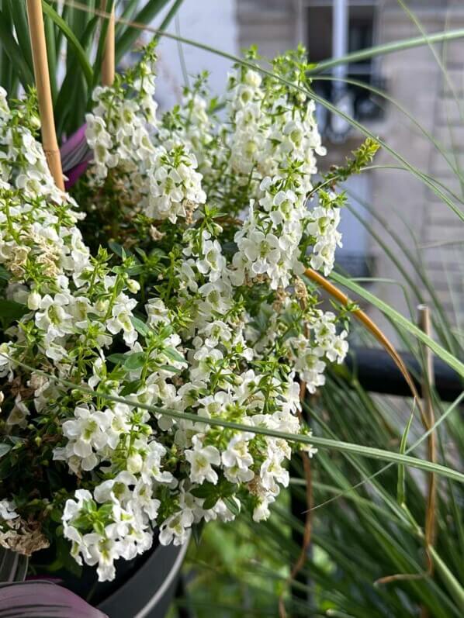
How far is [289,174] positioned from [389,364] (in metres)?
0.28

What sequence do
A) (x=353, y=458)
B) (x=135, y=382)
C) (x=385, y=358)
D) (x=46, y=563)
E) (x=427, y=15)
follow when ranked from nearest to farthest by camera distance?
(x=135, y=382) → (x=46, y=563) → (x=353, y=458) → (x=385, y=358) → (x=427, y=15)

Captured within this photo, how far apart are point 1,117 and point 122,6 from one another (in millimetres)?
247

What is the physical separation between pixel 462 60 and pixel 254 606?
3259mm

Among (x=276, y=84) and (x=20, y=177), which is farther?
(x=276, y=84)

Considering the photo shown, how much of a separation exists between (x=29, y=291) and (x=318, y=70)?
292 millimetres

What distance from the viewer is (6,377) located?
0.39 metres

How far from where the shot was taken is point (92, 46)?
0.50 m

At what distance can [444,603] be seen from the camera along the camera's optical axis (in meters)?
0.52

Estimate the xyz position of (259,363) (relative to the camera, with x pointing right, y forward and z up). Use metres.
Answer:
(0.02, 0.36, -0.03)

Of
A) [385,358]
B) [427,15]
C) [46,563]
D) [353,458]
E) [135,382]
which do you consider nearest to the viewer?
[135,382]

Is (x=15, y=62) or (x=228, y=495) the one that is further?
(x=15, y=62)

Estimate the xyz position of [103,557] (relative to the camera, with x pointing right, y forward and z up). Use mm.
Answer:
(-62, 302, -119)

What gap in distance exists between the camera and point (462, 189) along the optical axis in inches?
19.5

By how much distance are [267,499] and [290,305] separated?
0.43 ft

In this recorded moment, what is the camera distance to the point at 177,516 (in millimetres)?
355

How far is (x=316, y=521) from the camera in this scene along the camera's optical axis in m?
0.67

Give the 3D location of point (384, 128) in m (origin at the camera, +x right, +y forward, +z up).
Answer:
(0.92, 3.79, 1.09)

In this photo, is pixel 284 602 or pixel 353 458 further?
pixel 284 602

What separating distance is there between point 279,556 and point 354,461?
262 millimetres

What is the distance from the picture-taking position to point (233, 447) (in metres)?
0.32

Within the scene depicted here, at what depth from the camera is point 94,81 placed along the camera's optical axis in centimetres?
46

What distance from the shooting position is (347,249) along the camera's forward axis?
373 cm
